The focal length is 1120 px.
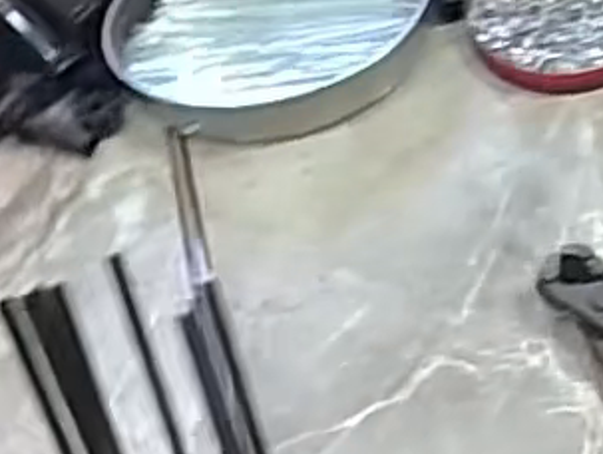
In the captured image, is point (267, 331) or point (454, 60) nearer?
point (267, 331)

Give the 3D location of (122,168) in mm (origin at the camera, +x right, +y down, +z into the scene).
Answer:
(-73, -24, 478)

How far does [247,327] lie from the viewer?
0.417 m

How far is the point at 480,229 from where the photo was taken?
42.7cm

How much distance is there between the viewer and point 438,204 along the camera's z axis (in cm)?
43.8

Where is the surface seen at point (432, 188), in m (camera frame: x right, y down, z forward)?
(0.052, -0.015, 0.442)

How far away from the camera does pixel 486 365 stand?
15.48 inches

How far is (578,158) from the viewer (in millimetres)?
437

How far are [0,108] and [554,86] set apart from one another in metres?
0.234

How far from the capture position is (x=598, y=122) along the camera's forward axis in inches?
17.55

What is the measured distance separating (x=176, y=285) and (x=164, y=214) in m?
0.037

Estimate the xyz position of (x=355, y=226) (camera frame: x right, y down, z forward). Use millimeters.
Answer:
(21, 0, 439)

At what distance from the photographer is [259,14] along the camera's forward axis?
500 millimetres

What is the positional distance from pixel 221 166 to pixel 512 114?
0.399ft

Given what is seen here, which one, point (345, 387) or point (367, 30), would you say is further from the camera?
point (367, 30)

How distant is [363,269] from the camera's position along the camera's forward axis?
42.7 cm

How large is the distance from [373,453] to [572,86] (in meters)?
0.180

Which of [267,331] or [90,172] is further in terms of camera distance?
[90,172]

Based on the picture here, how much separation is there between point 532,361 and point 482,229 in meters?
0.060

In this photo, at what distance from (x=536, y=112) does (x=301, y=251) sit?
11.3 centimetres

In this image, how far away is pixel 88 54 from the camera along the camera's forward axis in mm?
491
